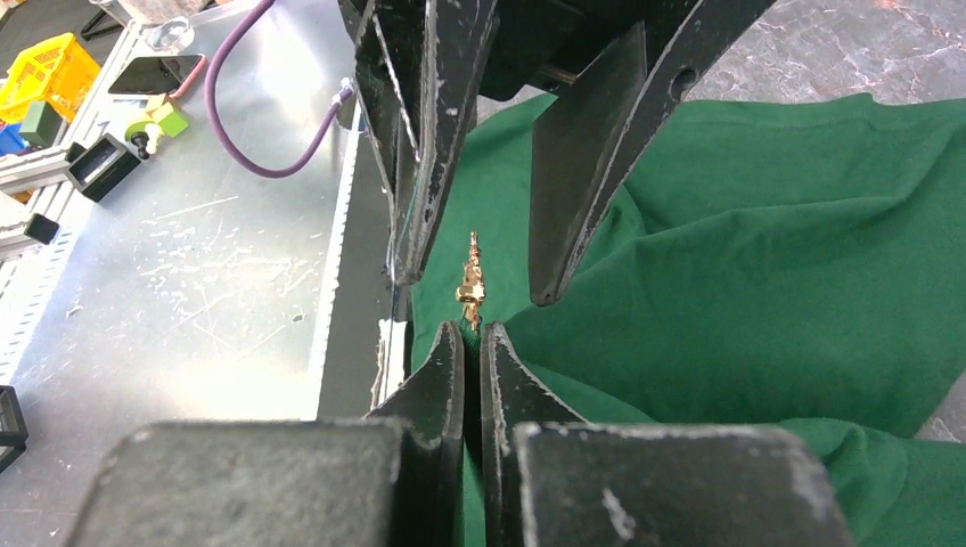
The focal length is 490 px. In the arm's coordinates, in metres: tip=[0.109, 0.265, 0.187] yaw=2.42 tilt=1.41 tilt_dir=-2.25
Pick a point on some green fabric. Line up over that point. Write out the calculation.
Green fabric: pixel (762, 304)
Going straight down, the gripper lands at: (475, 330)
Gap right in the image ≈ 0.130 m
Gap up in the image ≈ 0.070 m
Image right, in the arm's axes = (cos(yaw), sin(yaw)) = (cos(2.42), sin(2.42)) = (-0.751, 0.661)
Image up, in the arm's axes = (-sin(yaw), cos(yaw)) = (-0.661, -0.751)
Move = gap right × image right + gap up × image up = 0.130 × (-0.751, 0.661) + 0.070 × (-0.661, -0.751) = (-0.144, 0.033) m
Target = tip + move = (0.109, 0.265) + (-0.144, 0.033) = (-0.035, 0.298) m
Distance to move = √((-0.144)² + 0.033²) = 0.148 m
Lined up already (within 0.02 m)? 0.148 ≥ 0.02, so no
